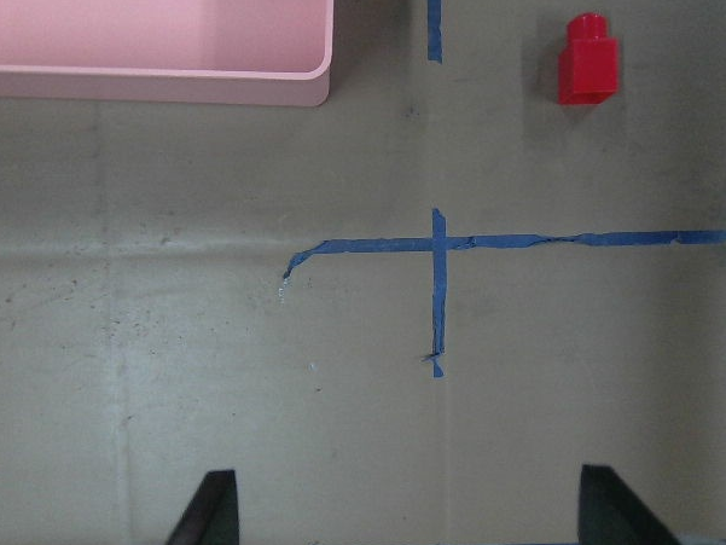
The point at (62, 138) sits 42.2 cm from the camera.
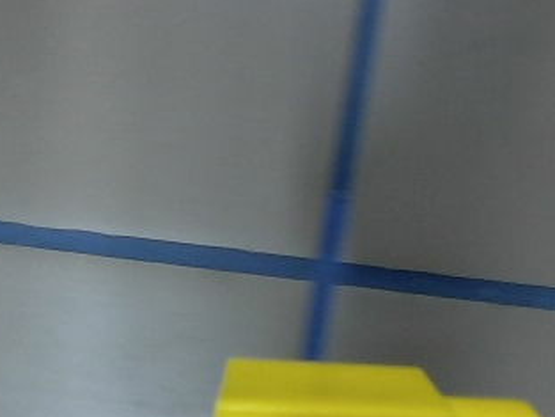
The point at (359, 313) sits 35.2 cm from the camera.
